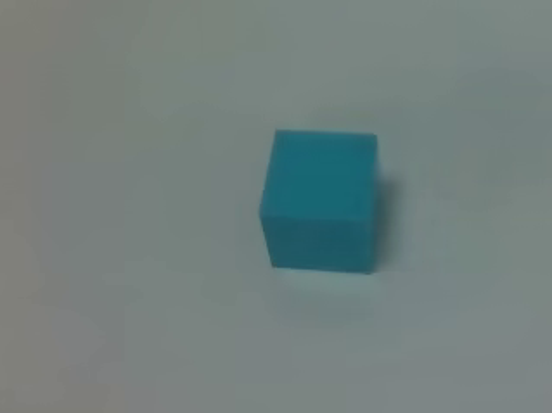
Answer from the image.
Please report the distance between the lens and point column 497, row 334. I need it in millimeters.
391mm
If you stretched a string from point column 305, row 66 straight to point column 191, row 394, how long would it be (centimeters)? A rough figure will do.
16cm
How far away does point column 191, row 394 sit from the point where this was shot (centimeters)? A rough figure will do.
39cm
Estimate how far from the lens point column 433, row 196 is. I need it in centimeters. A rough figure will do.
43cm
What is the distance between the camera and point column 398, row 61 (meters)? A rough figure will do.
0.47m
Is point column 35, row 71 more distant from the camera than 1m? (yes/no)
no
